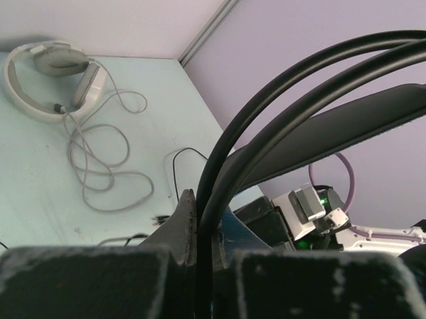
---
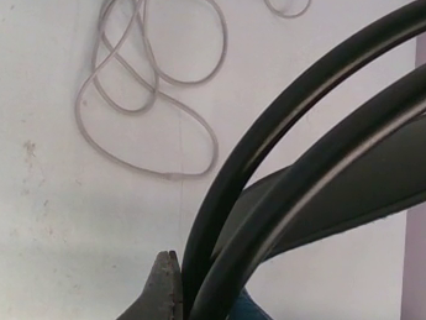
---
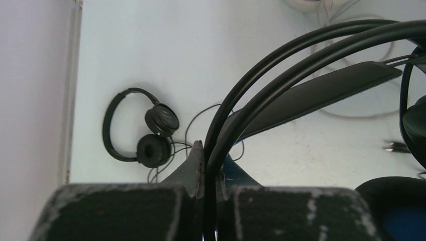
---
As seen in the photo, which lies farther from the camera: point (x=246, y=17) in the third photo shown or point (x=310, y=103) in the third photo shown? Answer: point (x=246, y=17) in the third photo shown
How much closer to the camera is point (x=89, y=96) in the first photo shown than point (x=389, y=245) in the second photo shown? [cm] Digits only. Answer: 18.3
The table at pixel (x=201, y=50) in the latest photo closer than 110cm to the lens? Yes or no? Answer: Yes.
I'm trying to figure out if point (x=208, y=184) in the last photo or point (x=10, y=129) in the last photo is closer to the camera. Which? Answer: point (x=208, y=184) in the last photo
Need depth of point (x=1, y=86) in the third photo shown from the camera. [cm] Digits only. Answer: 43.5
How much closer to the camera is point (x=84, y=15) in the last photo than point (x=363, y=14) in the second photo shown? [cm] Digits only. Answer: 25.4
